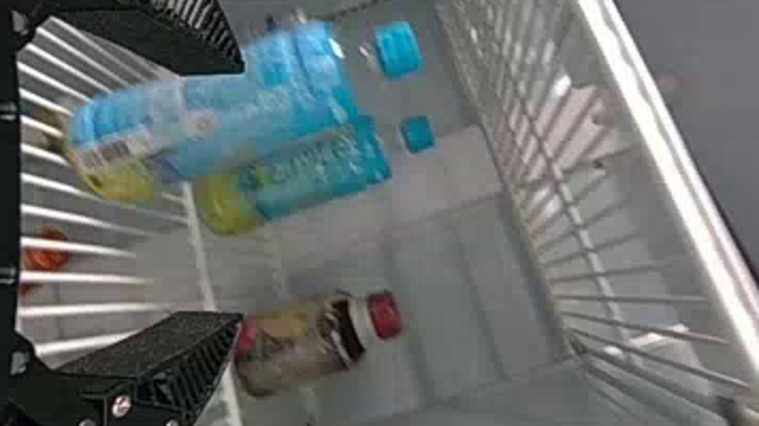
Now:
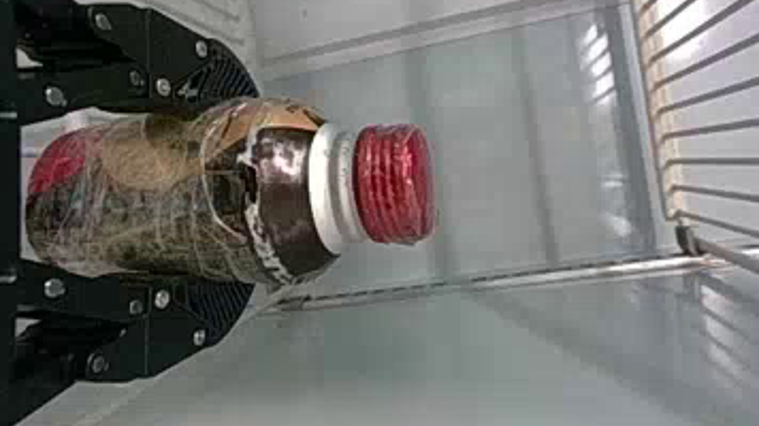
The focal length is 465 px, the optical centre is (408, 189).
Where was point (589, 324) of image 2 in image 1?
[514, 406]
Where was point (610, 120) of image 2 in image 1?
[517, 271]
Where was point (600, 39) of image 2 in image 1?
[501, 225]
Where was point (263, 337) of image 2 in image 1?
out of view
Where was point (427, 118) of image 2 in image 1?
[401, 288]
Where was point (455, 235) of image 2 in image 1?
[432, 367]
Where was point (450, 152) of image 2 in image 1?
[420, 309]
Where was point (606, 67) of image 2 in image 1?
[507, 240]
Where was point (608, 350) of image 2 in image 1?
[521, 415]
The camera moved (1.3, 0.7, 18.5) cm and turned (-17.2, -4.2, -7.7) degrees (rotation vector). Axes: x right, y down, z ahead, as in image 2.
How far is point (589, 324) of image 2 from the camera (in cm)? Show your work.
Same point in image 1: (514, 406)
Lens distortion: small
Without the rotation = (514, 406) rotated by (17.2, 4.2, 7.7) degrees = (520, 268)
Parallax in x = 520 − 589 = -69 px
Pixels from centre = 520 − 408 = 112 px
Depth = (focal length × move right − pixels from centre × move ahead) ÷ parallax = (465 × 1.3 − 112 × 18.5) ÷ (-69) = (604.5 − 2072) ÷ (-69) = -1467.5 ÷ (-69) = 21.3 cm
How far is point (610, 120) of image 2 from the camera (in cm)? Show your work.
Same point in image 1: (517, 271)
Lens distortion: small
Without the rotation = (517, 271) rotated by (17.2, 4.2, 7.7) degrees = (549, 147)
Parallax in x = 549 − 610 = -61 px
Pixels from centre = 549 − 408 = 141 px
Depth = (focal length × move right − pixels from centre × move ahead) ÷ parallax = (465 × 1.3 − 141 × 18.5) ÷ (-61) = (604.5 − 2608.5) ÷ (-61) = -2004 ÷ (-61) = 32.9 cm
